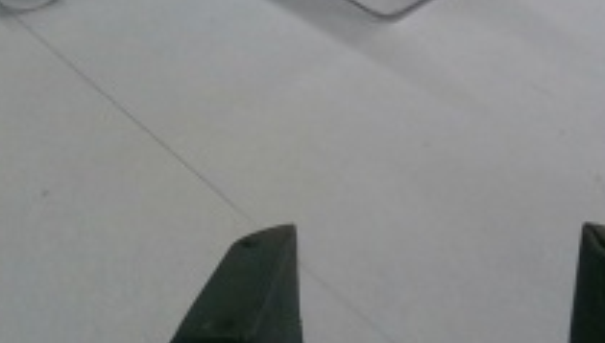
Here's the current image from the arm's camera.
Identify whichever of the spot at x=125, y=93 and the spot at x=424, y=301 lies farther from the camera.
spot at x=125, y=93
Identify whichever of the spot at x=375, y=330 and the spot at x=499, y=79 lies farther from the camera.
spot at x=499, y=79
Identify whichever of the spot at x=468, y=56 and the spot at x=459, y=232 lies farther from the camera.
spot at x=468, y=56
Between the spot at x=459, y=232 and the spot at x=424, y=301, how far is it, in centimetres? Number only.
3
